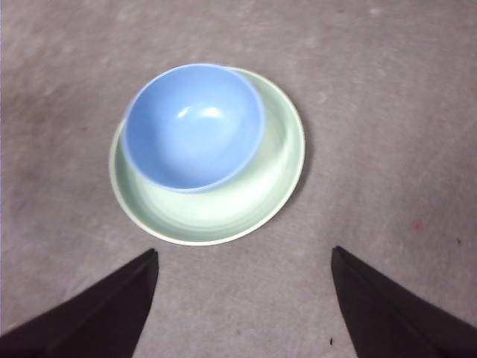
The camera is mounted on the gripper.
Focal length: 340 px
Gripper needs clearance from the green plate at 218,215. Right or left?
right
In this gripper-camera shot, is the blue bowl at 194,122 positioned within 200 millimeters of the fingertips, measured point to point?
no
Direction in the image for moving the green plate at 218,215 to the blue bowl at 194,122? Answer up or down.
up
